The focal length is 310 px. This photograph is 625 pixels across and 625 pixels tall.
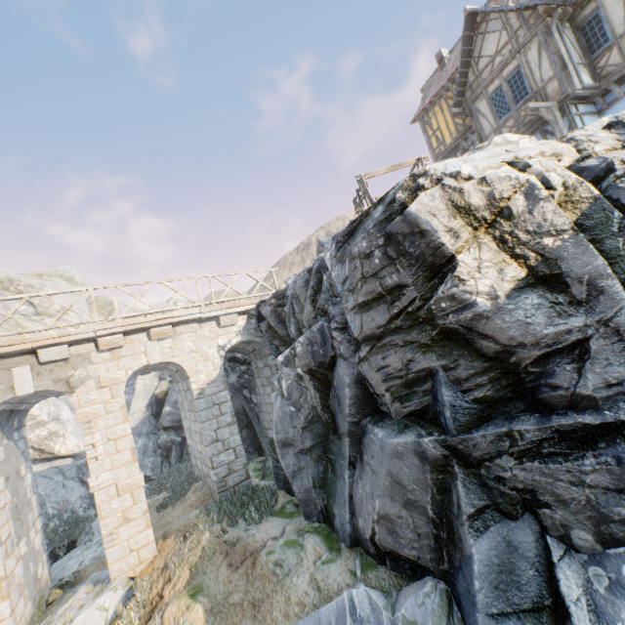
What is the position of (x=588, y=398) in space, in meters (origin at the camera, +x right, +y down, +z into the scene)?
(3.82, 1.20, 4.32)

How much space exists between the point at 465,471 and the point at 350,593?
301 cm

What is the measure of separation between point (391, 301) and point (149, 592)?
8.59m

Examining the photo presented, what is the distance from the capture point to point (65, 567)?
1072cm

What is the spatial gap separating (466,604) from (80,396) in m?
9.86

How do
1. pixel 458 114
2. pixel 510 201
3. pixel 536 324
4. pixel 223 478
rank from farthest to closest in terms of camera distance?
pixel 458 114
pixel 223 478
pixel 510 201
pixel 536 324

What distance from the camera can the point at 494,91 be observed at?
1388 cm

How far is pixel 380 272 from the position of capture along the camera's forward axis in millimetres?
6082

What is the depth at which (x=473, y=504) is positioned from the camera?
4855 millimetres

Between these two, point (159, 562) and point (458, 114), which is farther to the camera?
point (458, 114)

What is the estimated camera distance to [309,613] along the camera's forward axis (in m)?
5.55

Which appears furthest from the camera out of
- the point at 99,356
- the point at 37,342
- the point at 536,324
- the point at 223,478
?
the point at 223,478

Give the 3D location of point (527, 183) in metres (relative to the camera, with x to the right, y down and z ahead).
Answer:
(3.29, -1.98, 4.77)

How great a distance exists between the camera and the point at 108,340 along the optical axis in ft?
30.2

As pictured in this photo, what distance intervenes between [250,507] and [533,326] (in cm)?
868

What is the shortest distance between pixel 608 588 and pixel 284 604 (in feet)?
16.5

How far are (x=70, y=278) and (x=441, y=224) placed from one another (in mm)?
36299

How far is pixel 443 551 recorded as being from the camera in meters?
5.24

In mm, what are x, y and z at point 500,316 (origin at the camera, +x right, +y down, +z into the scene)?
(2869, 67, 4770)

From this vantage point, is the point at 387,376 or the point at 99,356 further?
the point at 99,356

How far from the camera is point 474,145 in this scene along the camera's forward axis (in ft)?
58.2

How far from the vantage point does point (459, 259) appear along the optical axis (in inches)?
200
